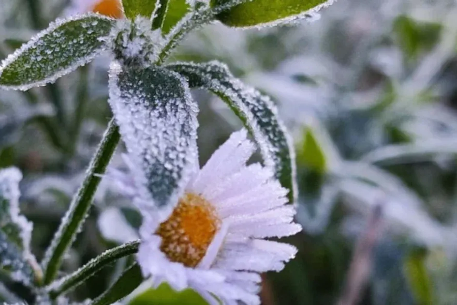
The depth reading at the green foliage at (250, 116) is 13.7 centimeters.
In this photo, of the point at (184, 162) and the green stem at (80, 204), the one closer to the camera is the point at (184, 162).
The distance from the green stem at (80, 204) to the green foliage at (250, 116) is 2.8 centimeters.
